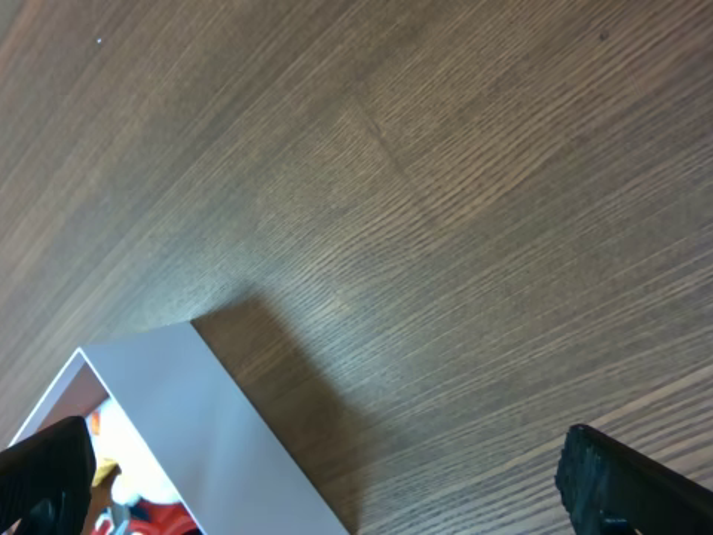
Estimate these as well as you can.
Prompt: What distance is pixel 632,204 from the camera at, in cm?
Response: ~23.5 centimetres

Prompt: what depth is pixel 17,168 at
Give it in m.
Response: ~0.419 metres

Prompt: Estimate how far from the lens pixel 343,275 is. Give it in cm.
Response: ~29.7 centimetres

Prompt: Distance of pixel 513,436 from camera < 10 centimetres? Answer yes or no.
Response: No

